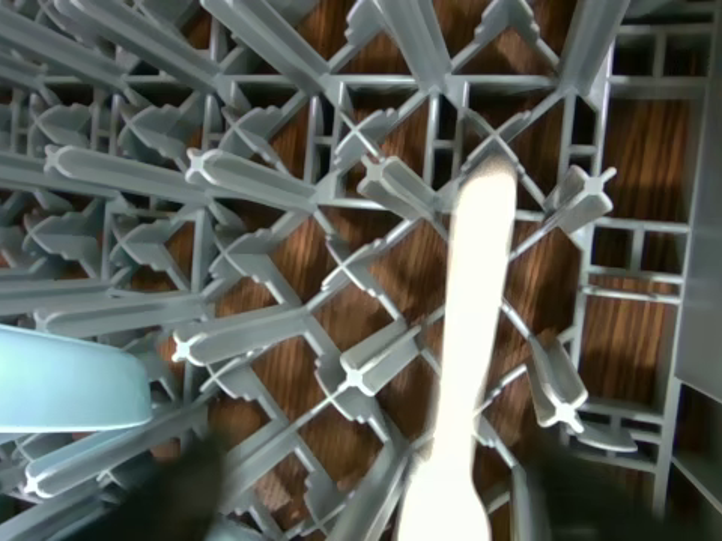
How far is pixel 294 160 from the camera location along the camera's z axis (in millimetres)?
224

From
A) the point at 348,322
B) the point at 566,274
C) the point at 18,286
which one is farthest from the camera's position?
the point at 18,286

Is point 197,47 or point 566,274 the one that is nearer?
point 566,274

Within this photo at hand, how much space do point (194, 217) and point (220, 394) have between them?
88 millimetres

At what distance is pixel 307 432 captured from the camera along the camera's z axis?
0.752ft

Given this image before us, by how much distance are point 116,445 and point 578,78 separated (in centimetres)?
22.4

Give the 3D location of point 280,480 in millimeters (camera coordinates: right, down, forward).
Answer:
(-38, 101, 235)

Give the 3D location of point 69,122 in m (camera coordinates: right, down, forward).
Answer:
(-0.144, -0.073, 0.245)

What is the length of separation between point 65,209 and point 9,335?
163 millimetres

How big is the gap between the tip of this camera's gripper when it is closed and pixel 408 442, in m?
0.121

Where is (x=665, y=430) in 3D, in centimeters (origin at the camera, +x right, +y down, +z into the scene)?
(11.5, 6.0, 17.8)

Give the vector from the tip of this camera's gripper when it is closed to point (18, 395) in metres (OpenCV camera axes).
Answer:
(-0.084, -0.005, 0.022)

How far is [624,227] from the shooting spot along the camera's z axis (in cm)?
18.2

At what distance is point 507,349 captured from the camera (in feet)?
0.662

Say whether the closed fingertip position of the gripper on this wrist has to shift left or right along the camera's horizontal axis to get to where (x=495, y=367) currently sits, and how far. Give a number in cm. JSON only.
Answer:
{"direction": "right", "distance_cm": 5.3}

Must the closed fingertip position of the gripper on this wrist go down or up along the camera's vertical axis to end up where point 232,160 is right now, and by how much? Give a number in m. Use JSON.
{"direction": "up", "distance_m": 0.068}

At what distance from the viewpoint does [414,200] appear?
0.158 meters

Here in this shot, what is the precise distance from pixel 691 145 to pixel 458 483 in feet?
0.503

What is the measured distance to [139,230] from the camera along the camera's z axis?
0.227m

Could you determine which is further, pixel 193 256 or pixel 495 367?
pixel 193 256

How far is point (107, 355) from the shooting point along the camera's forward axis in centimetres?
14.8

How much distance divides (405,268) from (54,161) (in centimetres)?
13.3

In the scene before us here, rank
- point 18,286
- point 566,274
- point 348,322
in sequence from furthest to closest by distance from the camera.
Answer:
point 18,286 → point 348,322 → point 566,274

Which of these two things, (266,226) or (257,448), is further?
(266,226)

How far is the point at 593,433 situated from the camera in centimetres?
18.3

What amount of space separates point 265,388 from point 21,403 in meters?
0.120

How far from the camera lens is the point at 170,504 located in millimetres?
76
